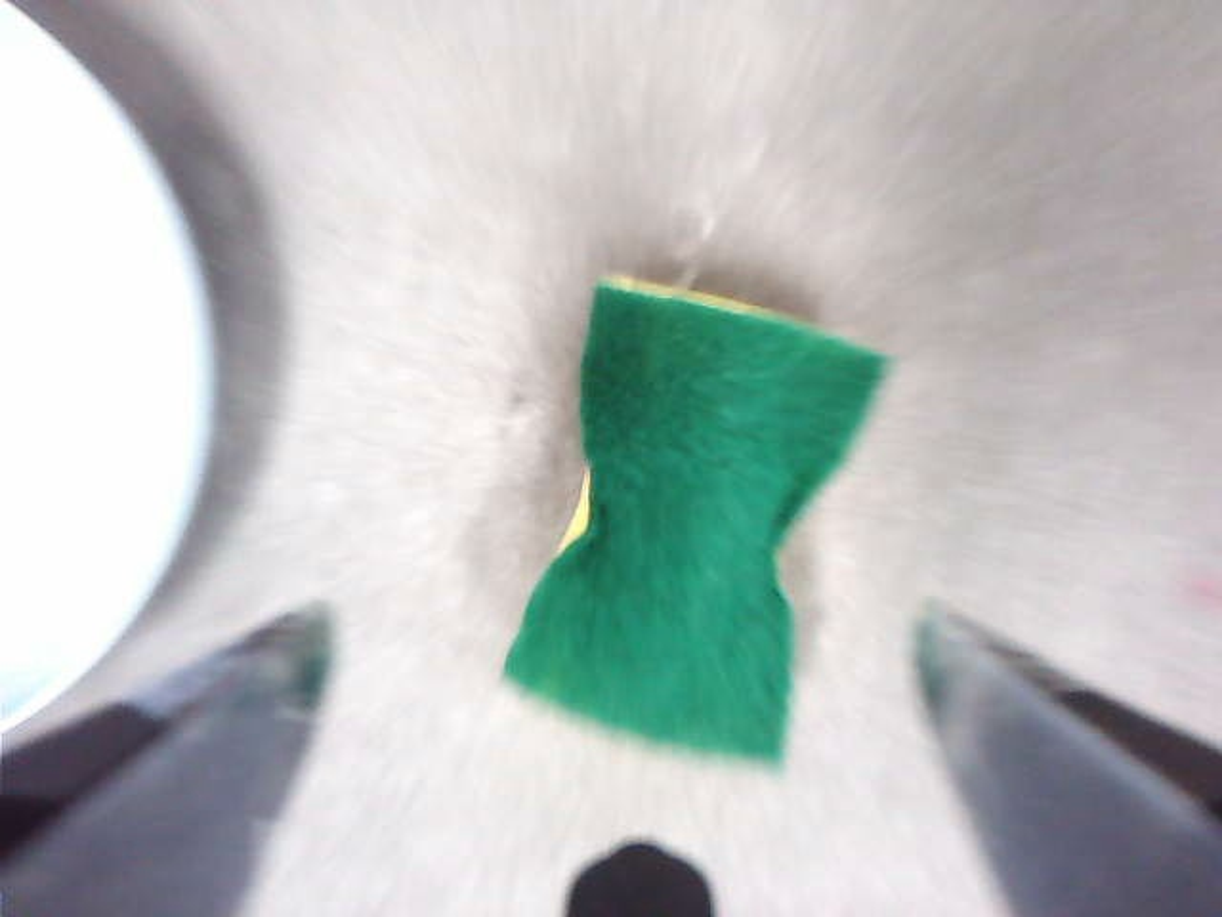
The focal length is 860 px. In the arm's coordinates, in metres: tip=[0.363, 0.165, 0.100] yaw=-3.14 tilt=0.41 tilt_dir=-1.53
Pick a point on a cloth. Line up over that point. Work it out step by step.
Cloth: at (697, 512)
Where the gripper would land: (627, 581)
Gap right in the picture ≈ 0.015 m
Gap up in the picture ≈ 0.015 m
Picture right, in the arm's axes = (cos(yaw), sin(yaw)) = (cos(-3.14), sin(-3.14)) = (-1.000, -0.002)
Picture up, in the arm's axes = (-sin(yaw), cos(yaw)) = (0.002, -1.000)
Move = gap right × picture right + gap up × picture up = 0.015 × (-1.000, -0.002) + 0.015 × (0.002, -1.000) = (-0.015, -0.015) m
Goal = tip + move = (0.363, 0.165) + (-0.015, -0.015) = (0.348, 0.150) m
Distance to move = √((-0.015)² + (-0.015)²) = 0.021 m
Already lined up (within 0.02 m)? 0.021 ≥ 0.02, so no
